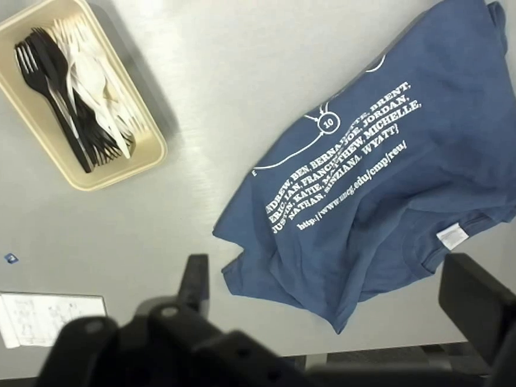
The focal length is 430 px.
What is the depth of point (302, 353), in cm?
81.1
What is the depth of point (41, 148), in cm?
61.6
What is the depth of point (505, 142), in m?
0.54
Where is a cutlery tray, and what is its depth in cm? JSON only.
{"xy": [73, 100], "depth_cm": 56.2}
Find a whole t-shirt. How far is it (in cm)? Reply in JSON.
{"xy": [391, 159], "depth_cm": 58.1}
